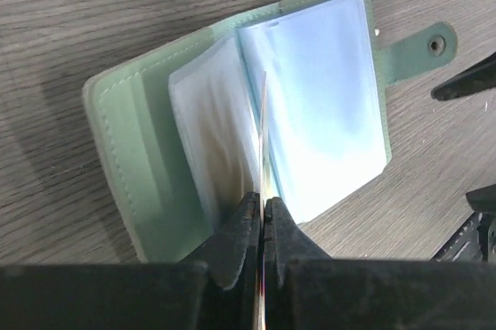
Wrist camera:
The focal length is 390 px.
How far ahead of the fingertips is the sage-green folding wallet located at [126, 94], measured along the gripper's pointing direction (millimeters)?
12 mm
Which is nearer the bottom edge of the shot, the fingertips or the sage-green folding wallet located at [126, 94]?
the fingertips
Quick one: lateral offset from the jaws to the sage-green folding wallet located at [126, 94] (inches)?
left 1.7 in
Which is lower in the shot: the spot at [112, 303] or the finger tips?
the spot at [112, 303]
